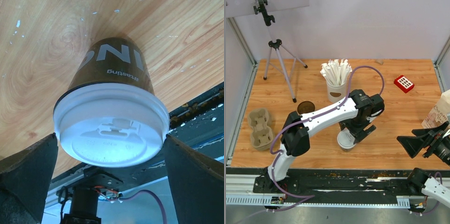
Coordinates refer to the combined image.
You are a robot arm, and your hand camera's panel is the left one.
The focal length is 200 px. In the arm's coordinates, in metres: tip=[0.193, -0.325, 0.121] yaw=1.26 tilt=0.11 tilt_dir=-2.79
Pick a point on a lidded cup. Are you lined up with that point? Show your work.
Lidded cup: at (111, 126)
Where the gripper would land: (110, 137)
Gap right in the picture: about 0.001 m
Gap up in the picture: about 0.023 m
Picture right, in the arm's axes = (cos(yaw), sin(yaw)) = (cos(1.26), sin(1.26)) = (0.306, 0.952)
Picture up, in the arm's axes = (-sin(yaw), cos(yaw)) = (-0.952, 0.306)
Move = gap right * picture right + gap up * picture up = 0.001 * (0.306, 0.952) + 0.023 * (-0.952, 0.306) = (-0.022, 0.008) m
New position = tip + move = (0.193, -0.325) + (-0.022, 0.008) = (0.171, -0.317) m
Distance to move = sqrt((-0.022)^2 + 0.008^2) = 0.023 m
Lined up (within 0.02 m)? 0.023 >= 0.02, so no
